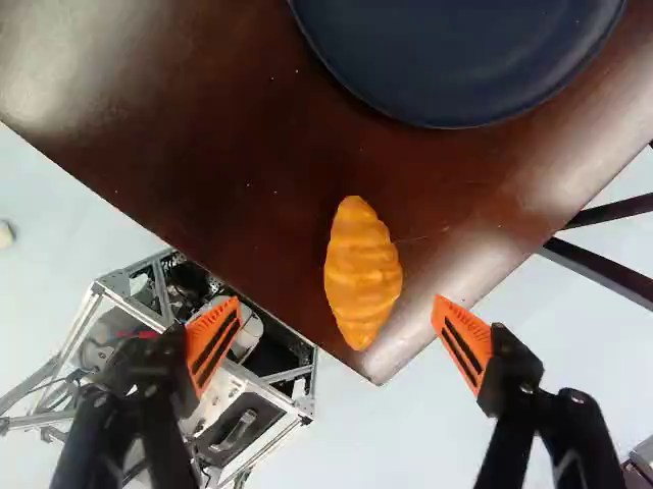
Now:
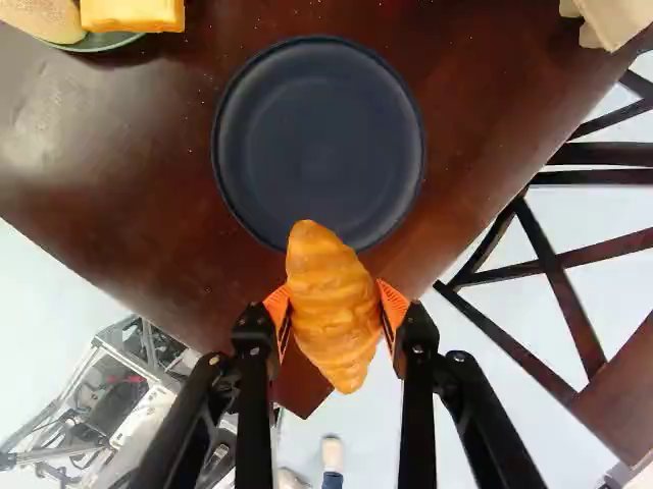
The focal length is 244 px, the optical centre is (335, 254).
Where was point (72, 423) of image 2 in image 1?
[78, 384]
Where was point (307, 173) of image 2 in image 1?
out of view
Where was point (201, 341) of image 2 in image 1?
[238, 270]
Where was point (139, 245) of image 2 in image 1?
[136, 100]
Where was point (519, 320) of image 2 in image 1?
[570, 287]
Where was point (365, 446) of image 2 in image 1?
[389, 413]
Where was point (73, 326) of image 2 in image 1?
[81, 283]
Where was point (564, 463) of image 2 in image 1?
hidden
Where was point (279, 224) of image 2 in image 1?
[377, 58]
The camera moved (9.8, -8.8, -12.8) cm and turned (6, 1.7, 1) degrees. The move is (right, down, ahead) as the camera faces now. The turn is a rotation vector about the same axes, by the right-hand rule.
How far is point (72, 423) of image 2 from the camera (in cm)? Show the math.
In image 1: (78, 384)
Lens distortion: too large to triangulate
Depth ≈ 71.7 cm
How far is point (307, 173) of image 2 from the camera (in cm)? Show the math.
In image 1: out of view, so can't triangulate
Depth ≈ 31.1 cm
